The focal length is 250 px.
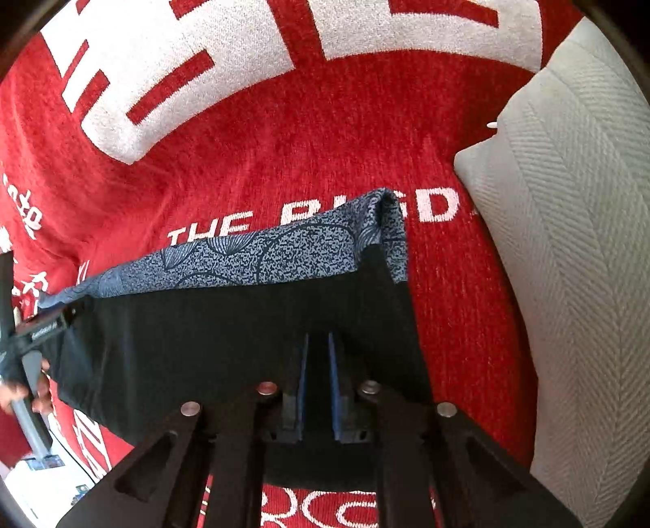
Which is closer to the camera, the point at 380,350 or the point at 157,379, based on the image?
the point at 380,350

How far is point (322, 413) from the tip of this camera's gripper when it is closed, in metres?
0.037

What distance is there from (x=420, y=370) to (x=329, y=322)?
1.97 inches

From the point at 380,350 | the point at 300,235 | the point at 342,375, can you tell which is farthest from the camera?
the point at 300,235

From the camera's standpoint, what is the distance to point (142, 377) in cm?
15.2

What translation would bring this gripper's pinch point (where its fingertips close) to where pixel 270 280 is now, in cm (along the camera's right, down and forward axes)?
(-2.9, -3.4, 1.1)

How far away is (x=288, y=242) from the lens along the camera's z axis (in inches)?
5.53

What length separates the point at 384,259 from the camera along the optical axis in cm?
11.9

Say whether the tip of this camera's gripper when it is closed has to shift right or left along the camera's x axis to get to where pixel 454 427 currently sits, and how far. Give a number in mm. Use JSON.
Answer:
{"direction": "right", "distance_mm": 38}

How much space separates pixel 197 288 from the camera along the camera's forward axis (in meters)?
0.157

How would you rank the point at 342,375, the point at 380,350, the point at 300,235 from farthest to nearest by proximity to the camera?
the point at 300,235 > the point at 380,350 > the point at 342,375

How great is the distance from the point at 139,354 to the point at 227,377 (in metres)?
0.098

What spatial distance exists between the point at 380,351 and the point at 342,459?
5.8 centimetres

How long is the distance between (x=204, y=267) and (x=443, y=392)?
0.543 feet

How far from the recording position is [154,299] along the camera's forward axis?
17.1 centimetres

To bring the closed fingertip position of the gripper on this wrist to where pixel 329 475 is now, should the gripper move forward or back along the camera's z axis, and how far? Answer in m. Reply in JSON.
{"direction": "back", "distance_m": 0.033}

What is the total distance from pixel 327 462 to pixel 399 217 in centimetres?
13.2

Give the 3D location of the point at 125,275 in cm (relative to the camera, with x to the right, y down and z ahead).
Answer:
(-19.5, -0.1, 19.6)

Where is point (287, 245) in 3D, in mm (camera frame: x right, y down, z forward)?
(-18, -18, 140)

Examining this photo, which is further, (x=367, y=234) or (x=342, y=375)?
(x=367, y=234)

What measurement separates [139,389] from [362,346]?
181 mm

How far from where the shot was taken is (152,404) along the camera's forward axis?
0.466ft

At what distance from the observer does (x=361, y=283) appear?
121mm

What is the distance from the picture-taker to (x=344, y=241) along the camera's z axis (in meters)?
0.131

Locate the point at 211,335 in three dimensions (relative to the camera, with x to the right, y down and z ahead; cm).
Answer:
(-6.8, 3.7, 14.4)

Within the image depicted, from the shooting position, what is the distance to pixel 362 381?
0.079 m
